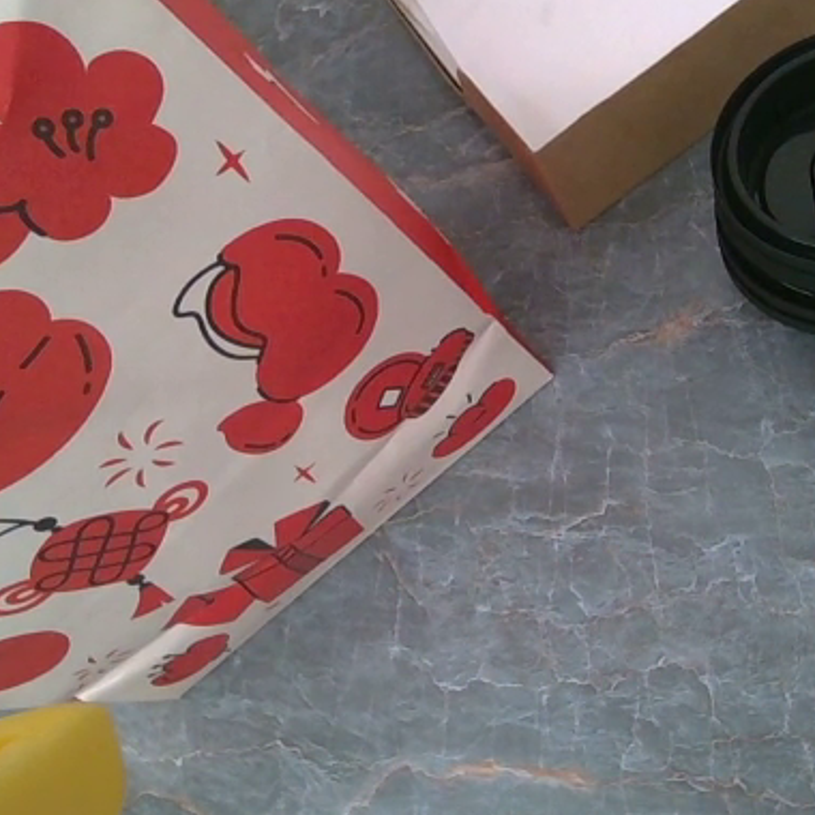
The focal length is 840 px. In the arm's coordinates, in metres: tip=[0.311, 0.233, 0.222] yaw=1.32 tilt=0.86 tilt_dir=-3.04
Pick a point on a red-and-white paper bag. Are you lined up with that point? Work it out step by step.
Red-and-white paper bag: at (149, 348)
Where the gripper would land if lowered vertically: (742, 725)
Gap right in the image ≈ -0.107 m
Gap up in the image ≈ 0.085 m
Image right, in the arm's axes = (cos(yaw), sin(yaw)) = (cos(1.32), sin(1.32)) = (0.248, 0.969)
Image up, in the arm's axes = (-sin(yaw), cos(yaw)) = (-0.969, 0.248)
Move = gap right · image right + gap up · image up = -0.107 · (0.248, 0.969) + 0.085 · (-0.969, 0.248) = (-0.109, -0.083) m
Goal = tip + move = (0.311, 0.233) + (-0.109, -0.083) = (0.202, 0.150) m
Distance to move = √((-0.109)² + (-0.083)²) = 0.137 m
Lined up (within 0.02 m)? 0.137 ≥ 0.02, so no
